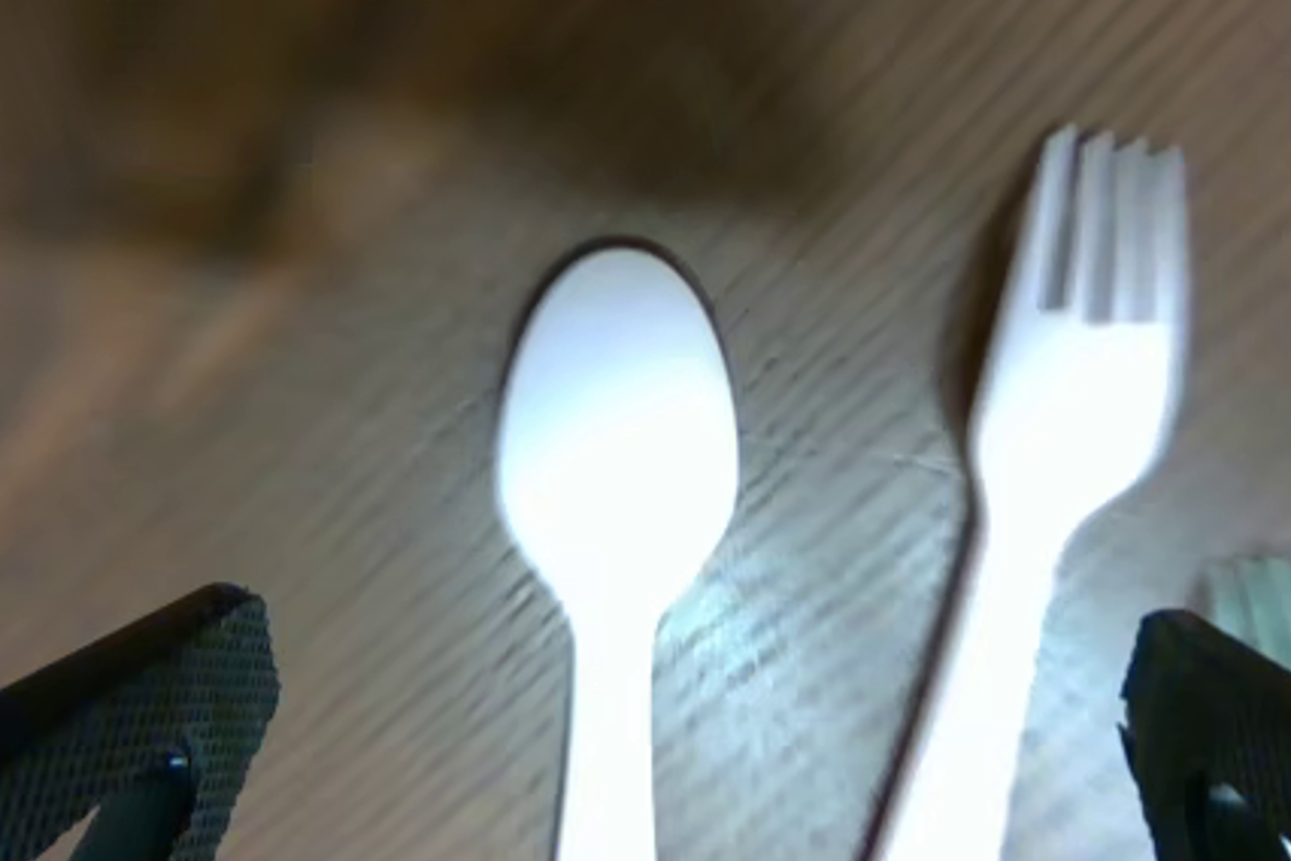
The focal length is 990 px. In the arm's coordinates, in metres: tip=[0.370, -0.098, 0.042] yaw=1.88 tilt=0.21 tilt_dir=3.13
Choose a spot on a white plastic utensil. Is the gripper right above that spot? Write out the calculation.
White plastic utensil: pixel (616, 416)
Where the gripper would land: (668, 482)
Gap right in the image ≈ -0.007 m
Gap up in the image ≈ 0.010 m
Image right, in the arm's axes = (cos(yaw), sin(yaw)) = (cos(1.88), sin(1.88)) = (-0.304, 0.953)
Image up, in the arm's axes = (-sin(yaw), cos(yaw)) = (-0.953, -0.304)
Move = gap right * image right + gap up * image up = -0.007 * (-0.304, 0.953) + 0.010 * (-0.953, -0.304) = (-0.007, -0.010) m
Target = tip + move = (0.370, -0.098) + (-0.007, -0.010) = (0.363, -0.108) m
Length of the move = sqrt((-0.007)^2 + (-0.010)^2) = 0.012 m
Lined up (within 0.02 m)? 0.012 < 0.02, so yes
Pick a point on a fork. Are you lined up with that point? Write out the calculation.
Fork: pixel (1080, 386)
Where the gripper would land: (668, 482)
Gap right in the image ≈ 0.055 m
Gap up in the image ≈ 0.016 m
Image right, in the arm's axes = (cos(yaw), sin(yaw)) = (cos(1.88), sin(1.88)) = (-0.304, 0.953)
Image up, in the arm's axes = (-sin(yaw), cos(yaw)) = (-0.953, -0.304)
Move = gap right * image right + gap up * image up = 0.055 * (-0.304, 0.953) + 0.016 * (-0.953, -0.304) = (-0.032, 0.048) m
Target = tip + move = (0.370, -0.098) + (-0.032, 0.048) = (0.338, -0.050) m
Length of the move = sqrt((-0.032)^2 + 0.048^2) = 0.058 m
Lined up (within 0.02 m)? 0.058 >= 0.02, so no
